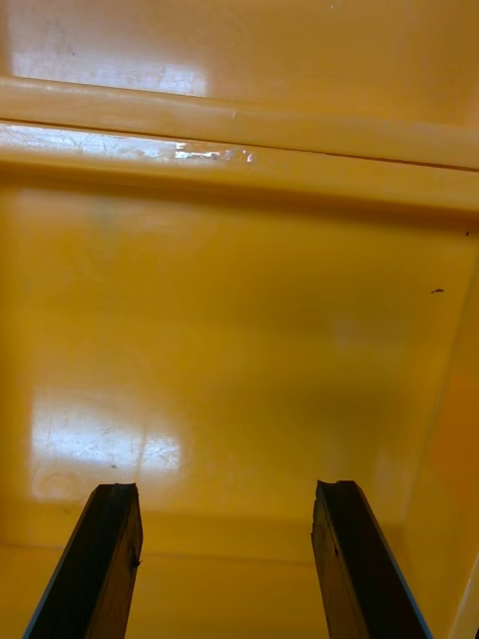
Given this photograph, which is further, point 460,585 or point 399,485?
point 399,485

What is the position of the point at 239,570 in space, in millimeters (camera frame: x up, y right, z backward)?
(-196, 8, -293)

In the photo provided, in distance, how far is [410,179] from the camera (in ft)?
0.52

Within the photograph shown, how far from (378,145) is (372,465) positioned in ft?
0.72

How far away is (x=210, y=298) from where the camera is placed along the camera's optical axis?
0.24m

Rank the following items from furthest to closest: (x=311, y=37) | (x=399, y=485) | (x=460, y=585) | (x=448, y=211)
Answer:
(x=399, y=485)
(x=460, y=585)
(x=311, y=37)
(x=448, y=211)

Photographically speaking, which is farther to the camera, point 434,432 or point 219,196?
point 434,432

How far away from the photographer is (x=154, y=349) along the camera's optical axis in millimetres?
248

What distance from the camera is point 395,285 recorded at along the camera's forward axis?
0.781 ft

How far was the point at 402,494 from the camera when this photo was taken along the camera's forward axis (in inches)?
11.21

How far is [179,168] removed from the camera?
15.8cm

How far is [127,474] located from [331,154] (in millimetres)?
243

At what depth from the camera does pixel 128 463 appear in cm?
27.3

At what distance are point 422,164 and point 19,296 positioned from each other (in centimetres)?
22.6

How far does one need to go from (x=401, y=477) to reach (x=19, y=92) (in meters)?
0.32

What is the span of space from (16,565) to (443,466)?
307 millimetres

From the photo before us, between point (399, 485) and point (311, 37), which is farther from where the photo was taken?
point (399, 485)

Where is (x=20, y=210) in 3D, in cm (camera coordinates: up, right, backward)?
(5.7, -11.9, -22.2)

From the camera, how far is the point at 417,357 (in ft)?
0.83

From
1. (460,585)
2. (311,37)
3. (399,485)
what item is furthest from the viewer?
(399,485)

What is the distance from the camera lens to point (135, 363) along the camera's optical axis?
25.1 centimetres

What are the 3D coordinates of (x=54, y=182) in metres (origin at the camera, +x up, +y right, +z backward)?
(0.071, -0.097, -0.216)

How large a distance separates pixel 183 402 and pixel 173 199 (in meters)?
0.13
